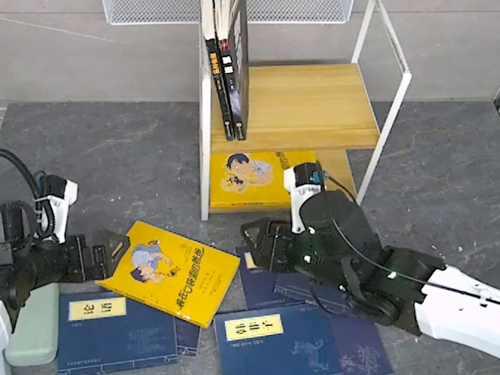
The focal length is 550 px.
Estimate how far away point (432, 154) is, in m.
1.153
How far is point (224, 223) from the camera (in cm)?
103.2
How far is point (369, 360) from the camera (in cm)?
86.3
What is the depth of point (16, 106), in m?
1.238
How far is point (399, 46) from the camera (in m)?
0.812
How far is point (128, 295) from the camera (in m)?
0.913
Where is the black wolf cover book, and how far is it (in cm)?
(242, 101), 83.9 cm
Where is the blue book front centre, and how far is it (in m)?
(273, 352), 0.867 m
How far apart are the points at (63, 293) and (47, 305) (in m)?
0.043
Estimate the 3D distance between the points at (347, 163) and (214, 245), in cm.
31.5
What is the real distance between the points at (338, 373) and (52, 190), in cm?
50.9
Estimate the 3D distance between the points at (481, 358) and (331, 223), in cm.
47.7
